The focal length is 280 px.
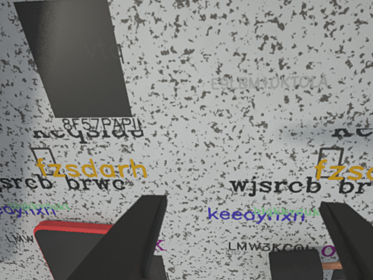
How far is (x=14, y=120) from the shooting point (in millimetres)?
169

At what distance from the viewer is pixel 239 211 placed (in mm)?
173

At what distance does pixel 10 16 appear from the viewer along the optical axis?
14.0 cm

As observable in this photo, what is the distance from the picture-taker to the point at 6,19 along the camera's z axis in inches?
5.55

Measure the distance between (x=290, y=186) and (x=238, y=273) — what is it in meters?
0.089

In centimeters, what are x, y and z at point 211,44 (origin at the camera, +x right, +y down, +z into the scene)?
(1.2, -4.4, 12.8)

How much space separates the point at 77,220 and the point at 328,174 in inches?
6.68

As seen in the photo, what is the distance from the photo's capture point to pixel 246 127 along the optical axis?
5.69 inches

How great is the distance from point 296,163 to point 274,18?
77 millimetres

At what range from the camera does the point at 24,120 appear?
6.61 inches

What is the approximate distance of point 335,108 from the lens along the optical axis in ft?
0.429

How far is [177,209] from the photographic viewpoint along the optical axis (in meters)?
0.181

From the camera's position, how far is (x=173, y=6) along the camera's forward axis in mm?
123

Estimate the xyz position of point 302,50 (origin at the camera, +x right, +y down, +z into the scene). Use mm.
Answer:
(53, -41, 121)

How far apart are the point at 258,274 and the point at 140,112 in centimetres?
14.8

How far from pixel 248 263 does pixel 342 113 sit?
0.414 feet

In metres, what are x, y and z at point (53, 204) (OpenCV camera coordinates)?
(-0.089, 0.044, 0.198)
